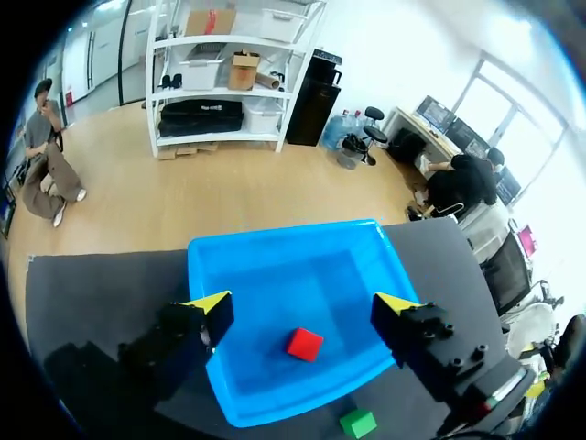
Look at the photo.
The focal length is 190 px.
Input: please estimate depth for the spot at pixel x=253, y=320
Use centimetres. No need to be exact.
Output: About 19 centimetres from the camera.
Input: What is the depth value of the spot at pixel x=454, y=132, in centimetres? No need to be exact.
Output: I'd say 169 centimetres.
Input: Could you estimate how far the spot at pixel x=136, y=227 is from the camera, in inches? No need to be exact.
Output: 34 inches, roughly.
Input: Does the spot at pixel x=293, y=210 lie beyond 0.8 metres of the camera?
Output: yes
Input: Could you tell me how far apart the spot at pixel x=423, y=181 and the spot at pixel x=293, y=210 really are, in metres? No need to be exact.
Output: Roughly 2.22 metres in a straight line.
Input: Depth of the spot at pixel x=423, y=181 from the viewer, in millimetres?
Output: The camera is 2394 millimetres from the spot at pixel x=423, y=181.
